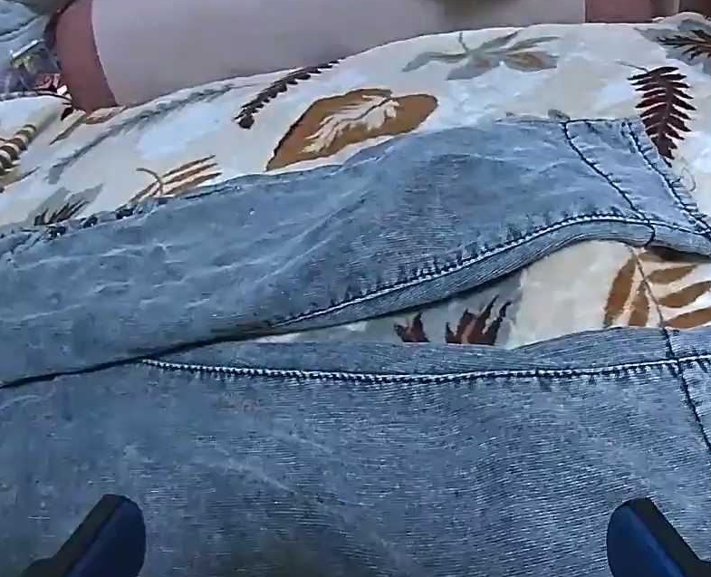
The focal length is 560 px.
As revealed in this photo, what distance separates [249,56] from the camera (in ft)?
2.09

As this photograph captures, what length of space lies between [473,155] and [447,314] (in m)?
0.10

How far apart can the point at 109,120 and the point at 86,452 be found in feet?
1.58

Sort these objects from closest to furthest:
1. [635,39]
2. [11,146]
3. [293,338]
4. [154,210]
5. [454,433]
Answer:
[454,433] < [293,338] < [154,210] < [635,39] < [11,146]

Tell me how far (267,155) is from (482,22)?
1.067 ft

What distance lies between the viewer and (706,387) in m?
0.21

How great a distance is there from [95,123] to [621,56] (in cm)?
60.2

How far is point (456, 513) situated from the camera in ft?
0.68

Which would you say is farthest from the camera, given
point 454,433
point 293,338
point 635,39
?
point 635,39

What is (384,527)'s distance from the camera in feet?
0.68

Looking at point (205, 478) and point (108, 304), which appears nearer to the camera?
point (205, 478)

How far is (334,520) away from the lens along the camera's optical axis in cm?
21.2

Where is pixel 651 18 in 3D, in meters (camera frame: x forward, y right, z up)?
(0.571, 0.366, 0.347)

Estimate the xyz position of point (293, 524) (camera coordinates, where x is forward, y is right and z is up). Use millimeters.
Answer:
(212, -26, -96)

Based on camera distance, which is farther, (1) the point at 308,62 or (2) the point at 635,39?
(1) the point at 308,62

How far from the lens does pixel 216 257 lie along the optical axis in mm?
338

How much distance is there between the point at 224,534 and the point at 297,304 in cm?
12.2

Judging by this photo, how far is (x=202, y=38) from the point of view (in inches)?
24.66

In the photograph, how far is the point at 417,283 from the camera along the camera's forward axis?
285 millimetres

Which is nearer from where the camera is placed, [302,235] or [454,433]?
[454,433]

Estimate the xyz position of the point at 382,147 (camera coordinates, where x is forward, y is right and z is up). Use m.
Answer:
(0.405, 0.020, 0.105)

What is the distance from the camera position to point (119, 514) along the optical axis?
0.10m

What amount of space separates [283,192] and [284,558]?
0.871ft
